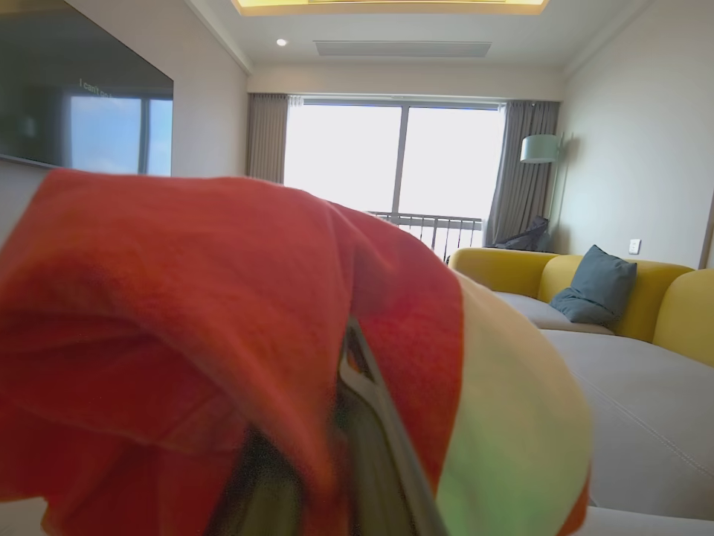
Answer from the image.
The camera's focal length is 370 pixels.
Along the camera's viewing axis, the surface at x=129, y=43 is 1.97 metres out.
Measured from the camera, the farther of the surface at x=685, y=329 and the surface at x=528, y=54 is the surface at x=528, y=54.
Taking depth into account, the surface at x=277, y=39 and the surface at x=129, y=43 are 1.78 metres apart.
